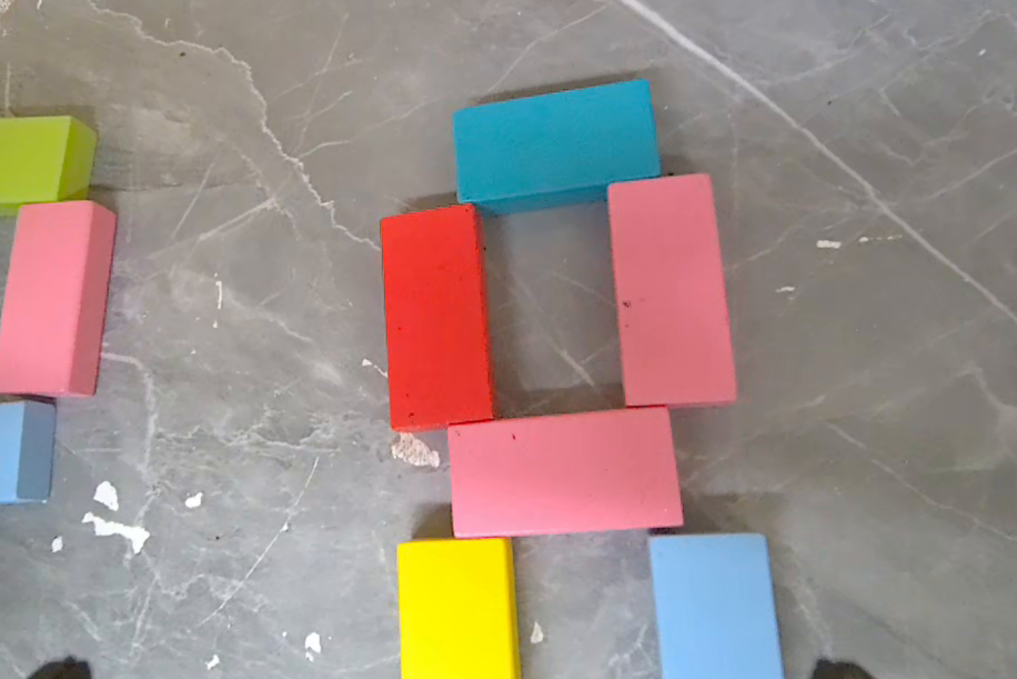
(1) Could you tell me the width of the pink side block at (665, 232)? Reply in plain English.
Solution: It measures about 28 millimeters.
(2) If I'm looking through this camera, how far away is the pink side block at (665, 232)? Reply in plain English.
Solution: 209 millimeters or so.
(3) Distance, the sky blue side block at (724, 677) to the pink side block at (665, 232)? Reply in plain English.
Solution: Around 105 millimeters, point to point.
